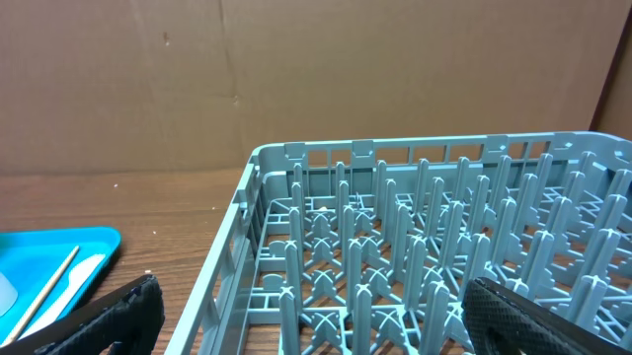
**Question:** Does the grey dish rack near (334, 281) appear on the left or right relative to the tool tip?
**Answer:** Right.

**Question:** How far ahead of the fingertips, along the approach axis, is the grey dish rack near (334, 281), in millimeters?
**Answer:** 185 mm.

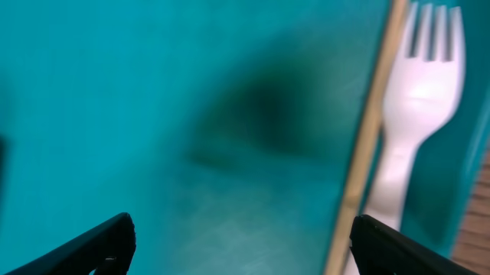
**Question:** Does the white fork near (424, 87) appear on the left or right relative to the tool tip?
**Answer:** Right.

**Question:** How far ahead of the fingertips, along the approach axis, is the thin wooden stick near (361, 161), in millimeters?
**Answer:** 26 mm.

